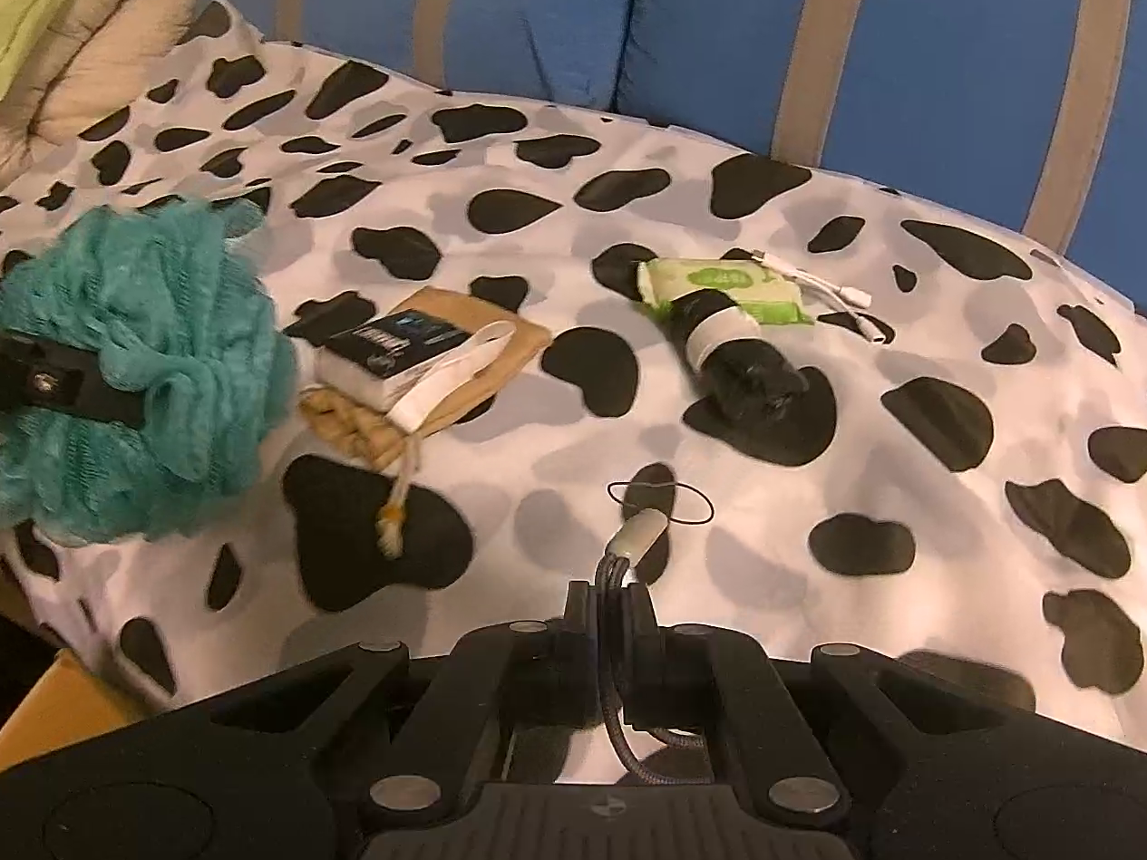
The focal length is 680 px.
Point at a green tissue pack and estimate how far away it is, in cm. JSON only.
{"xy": [664, 279], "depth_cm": 41.9}
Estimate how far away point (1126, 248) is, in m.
0.414
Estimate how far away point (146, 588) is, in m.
0.270
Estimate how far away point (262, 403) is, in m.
0.178
